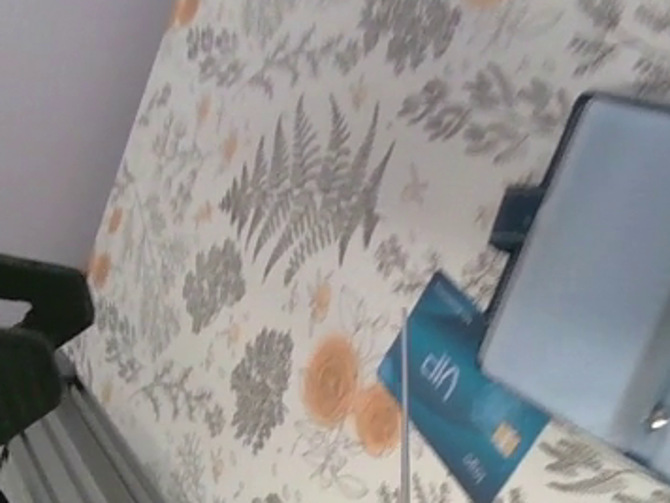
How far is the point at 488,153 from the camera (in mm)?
320

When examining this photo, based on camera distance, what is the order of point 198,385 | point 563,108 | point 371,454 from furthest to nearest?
1. point 198,385
2. point 371,454
3. point 563,108

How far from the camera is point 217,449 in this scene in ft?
1.413

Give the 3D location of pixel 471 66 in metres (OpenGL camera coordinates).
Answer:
(0.058, 0.076, -0.342)

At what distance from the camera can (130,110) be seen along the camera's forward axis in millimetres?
680

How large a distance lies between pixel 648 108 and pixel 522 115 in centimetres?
7.5

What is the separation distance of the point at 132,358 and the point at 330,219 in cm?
21.4

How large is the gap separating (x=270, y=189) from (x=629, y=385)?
0.269 m

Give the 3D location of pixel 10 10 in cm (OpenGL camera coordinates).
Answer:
(-23.2, 17.2, -61.9)

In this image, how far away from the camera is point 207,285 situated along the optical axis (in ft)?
1.587

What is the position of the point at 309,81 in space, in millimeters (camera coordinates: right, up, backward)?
(-13, 90, -447)

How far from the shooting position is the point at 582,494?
24.4cm

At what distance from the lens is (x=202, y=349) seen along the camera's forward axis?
471 millimetres

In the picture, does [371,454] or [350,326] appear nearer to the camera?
[371,454]

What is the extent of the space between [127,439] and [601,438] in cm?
36.9

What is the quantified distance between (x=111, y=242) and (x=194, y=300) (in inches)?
6.31

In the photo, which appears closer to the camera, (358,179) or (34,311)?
(34,311)

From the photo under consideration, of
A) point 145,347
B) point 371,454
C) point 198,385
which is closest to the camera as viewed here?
point 371,454

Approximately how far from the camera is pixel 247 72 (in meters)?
0.511

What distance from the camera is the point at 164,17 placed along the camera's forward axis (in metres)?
0.672

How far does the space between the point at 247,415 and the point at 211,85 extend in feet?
0.769

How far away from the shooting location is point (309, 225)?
412 mm
